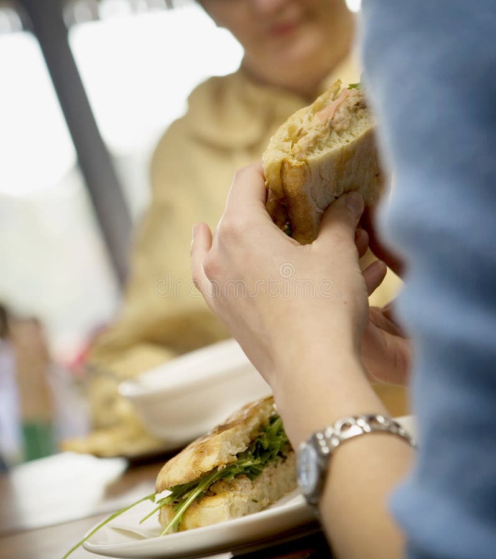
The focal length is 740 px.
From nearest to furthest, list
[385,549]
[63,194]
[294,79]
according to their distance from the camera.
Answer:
[385,549] < [294,79] < [63,194]

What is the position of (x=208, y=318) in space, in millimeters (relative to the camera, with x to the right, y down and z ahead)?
(-119, 119, 2242)

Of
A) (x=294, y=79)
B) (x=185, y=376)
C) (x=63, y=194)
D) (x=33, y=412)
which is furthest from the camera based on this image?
(x=63, y=194)

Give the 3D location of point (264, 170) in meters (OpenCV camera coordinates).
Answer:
(0.01, -0.09, 0.62)

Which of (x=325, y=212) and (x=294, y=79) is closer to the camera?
(x=325, y=212)

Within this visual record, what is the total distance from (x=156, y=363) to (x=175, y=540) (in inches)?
49.0

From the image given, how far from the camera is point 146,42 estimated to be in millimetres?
3777

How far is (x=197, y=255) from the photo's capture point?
643 millimetres

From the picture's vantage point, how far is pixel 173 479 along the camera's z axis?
68cm

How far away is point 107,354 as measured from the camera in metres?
2.08

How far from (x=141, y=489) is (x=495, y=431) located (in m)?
0.78

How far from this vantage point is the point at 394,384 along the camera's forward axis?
2.46ft

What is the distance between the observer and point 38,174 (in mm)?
3920

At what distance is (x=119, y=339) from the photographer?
211cm

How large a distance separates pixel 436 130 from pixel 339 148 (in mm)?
319

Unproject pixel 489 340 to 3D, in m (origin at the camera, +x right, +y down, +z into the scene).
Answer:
(0.10, 0.03, 0.32)

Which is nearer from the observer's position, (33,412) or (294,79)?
(294,79)

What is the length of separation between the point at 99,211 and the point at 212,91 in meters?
1.64

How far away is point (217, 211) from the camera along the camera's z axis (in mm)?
2350

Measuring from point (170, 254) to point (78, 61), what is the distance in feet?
5.95

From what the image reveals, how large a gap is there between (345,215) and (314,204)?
0.04 m

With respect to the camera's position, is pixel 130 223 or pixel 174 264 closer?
pixel 174 264

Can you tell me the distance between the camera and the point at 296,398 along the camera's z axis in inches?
18.1
